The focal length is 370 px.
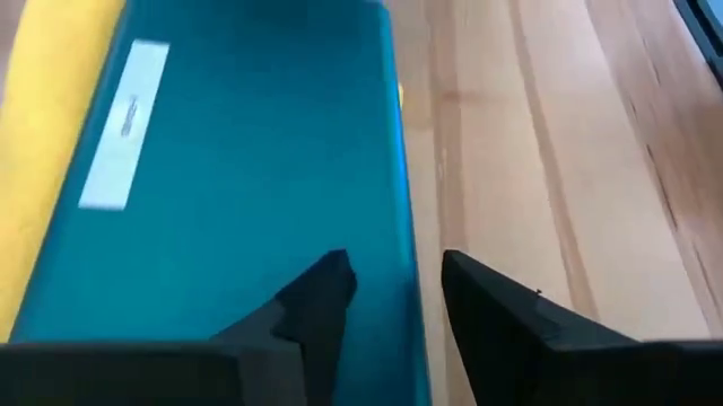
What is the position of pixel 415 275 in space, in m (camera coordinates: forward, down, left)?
(0.116, 0.022, -0.016)

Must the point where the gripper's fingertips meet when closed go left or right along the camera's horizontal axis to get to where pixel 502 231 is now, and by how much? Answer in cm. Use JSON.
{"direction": "right", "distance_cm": 4.2}

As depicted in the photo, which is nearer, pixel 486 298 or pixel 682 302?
pixel 486 298

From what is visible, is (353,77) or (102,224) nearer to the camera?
(102,224)

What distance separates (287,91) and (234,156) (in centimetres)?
3.3

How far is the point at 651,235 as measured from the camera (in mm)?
139

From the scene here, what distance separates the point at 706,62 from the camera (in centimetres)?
18.6

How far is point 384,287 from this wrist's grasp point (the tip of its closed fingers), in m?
0.007

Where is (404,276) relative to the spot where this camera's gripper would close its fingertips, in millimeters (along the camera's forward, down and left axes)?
(5, 3, -2)

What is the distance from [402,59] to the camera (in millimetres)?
178

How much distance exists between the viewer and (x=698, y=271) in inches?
5.23

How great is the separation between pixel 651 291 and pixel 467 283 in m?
0.090

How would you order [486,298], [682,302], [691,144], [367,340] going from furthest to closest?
[691,144] > [682,302] > [367,340] > [486,298]

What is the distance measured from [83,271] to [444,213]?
0.119 m

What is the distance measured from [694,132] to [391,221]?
15.2cm

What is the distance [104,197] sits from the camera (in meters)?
0.114

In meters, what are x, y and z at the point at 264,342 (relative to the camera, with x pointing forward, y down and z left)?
(0.057, 0.021, 0.016)

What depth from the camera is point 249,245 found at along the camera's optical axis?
0.370 feet

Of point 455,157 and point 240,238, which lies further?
point 455,157

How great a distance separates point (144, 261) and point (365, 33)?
0.120 m

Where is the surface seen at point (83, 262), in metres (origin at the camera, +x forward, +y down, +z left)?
(0.106, 0.016, 0.083)

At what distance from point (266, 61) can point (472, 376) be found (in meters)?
0.129

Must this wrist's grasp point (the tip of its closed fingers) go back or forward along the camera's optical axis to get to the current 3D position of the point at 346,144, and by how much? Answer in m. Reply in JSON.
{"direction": "forward", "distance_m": 0.022}

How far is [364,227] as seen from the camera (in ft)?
0.392

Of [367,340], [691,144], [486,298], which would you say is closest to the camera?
[486,298]

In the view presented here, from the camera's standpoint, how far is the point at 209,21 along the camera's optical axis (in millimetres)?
146

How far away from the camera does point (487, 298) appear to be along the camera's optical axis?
0.250 ft
